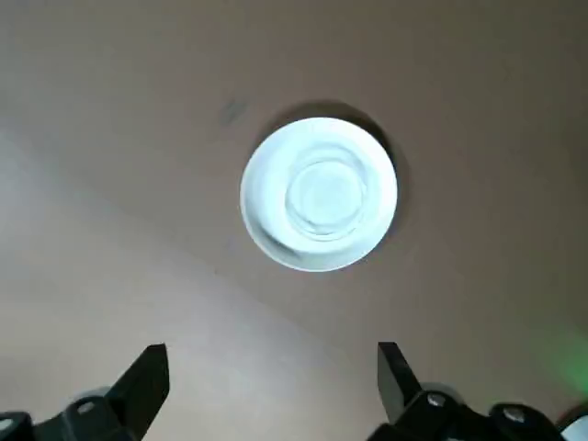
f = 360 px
As seen by the hand camera, should the hand move up or down to line up on the white plate @ (x=319, y=188)?
Answer:
The answer is up.
depth of the white plate @ (x=319, y=188)
Answer:
Around 42.9 centimetres.
The white plate @ (x=319, y=188), left or right of the fingertips, and how much?
Answer:
Roughly 3.6 centimetres to the right for the white plate @ (x=319, y=188).
